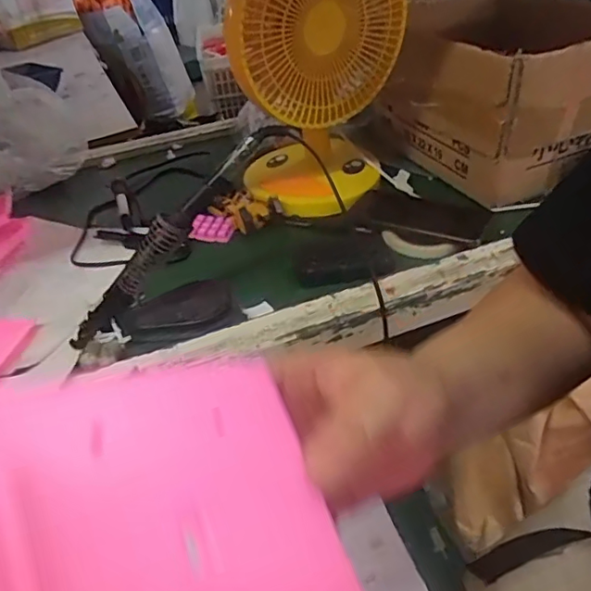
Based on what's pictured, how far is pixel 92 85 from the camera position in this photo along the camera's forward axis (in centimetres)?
121.1

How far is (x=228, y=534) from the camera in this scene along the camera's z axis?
0.170m

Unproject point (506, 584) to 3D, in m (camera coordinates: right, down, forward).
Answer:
(0.167, 0.228, 0.434)

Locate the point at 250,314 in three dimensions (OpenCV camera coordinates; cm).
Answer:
(-4.7, 2.0, 57.2)

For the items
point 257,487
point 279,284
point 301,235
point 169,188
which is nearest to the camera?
point 257,487

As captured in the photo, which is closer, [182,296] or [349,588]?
[349,588]

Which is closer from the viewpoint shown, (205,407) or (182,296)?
(205,407)

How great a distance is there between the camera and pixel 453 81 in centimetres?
64.6

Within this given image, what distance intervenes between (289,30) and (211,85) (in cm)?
197.0

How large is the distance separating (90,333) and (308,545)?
427 mm

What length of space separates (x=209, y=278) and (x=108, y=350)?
0.460ft

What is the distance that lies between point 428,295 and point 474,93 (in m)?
0.249

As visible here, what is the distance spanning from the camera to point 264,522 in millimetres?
180

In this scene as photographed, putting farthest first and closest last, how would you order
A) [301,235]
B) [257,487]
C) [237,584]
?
1. [301,235]
2. [257,487]
3. [237,584]

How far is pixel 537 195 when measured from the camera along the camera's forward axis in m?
0.698

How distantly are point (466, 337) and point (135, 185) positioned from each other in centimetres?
63.8

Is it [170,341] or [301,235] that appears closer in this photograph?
[170,341]

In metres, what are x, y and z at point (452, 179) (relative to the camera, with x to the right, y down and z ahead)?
(0.212, -0.157, 0.740)

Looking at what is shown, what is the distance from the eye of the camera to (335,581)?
0.608 ft

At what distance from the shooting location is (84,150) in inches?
36.68

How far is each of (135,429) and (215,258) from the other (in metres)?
0.491

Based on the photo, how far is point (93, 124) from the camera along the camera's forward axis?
1.066 m

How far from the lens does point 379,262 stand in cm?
61.3
